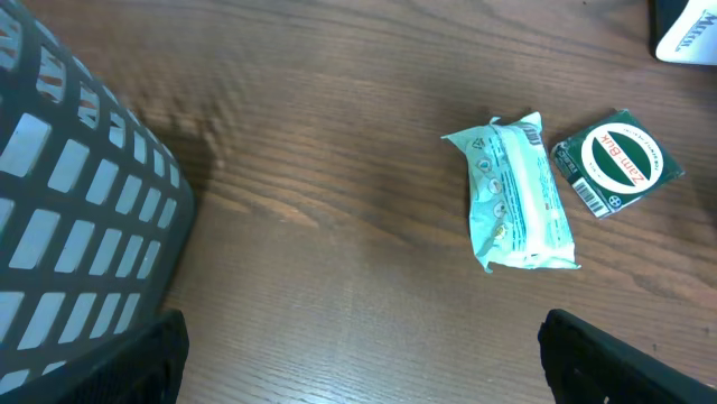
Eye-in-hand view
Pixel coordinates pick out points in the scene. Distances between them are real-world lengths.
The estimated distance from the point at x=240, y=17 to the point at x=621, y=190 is 15in.
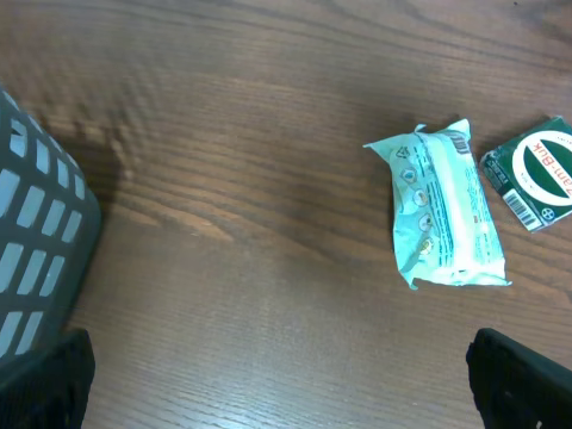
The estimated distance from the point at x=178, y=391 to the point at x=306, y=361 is 4in.
